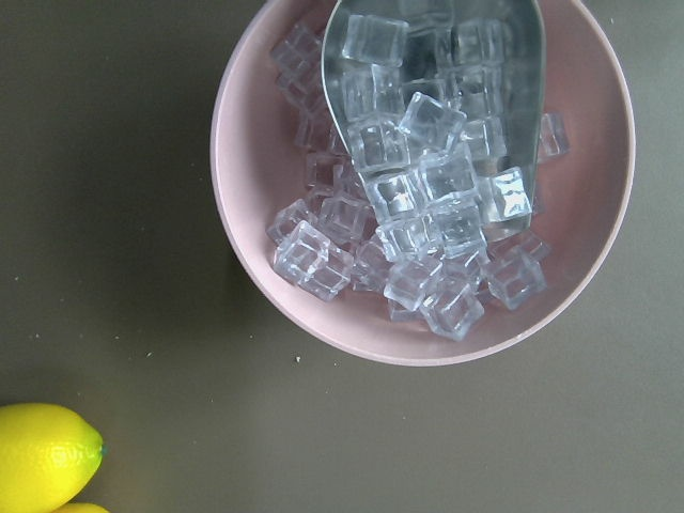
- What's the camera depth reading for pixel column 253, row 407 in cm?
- Roughly 34.0 cm
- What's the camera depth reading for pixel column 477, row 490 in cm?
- Roughly 35.3 cm
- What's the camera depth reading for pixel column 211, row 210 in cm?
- Roughly 32.6 cm
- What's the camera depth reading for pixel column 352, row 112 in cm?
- Roughly 24.0 cm
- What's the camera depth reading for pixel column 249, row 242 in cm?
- Roughly 24.7 cm
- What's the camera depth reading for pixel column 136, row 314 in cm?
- Roughly 32.9 cm
